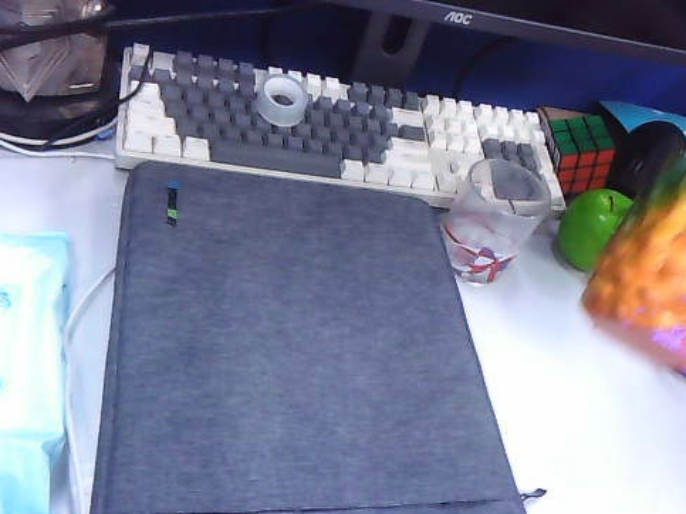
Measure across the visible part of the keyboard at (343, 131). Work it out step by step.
Physical span ≈ 42.9 cm
Edge pixels: (122, 105), (549, 157)
Span in pixels = sqrt((549 - 122)^2 + (157 - 105)^2) = 430 px
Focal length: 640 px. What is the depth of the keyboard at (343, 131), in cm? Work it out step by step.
Depth = focal length * physical span / span in pixels = 640 * 42.9 / 430 = 63.9 cm
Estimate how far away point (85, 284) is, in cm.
48.2
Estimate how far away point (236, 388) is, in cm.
43.9
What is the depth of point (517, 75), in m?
0.740
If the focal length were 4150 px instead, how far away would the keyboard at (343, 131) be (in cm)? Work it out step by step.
Depth = focal length * physical span / span in pixels = 4150 * 42.9 / 430 = 414.0 cm
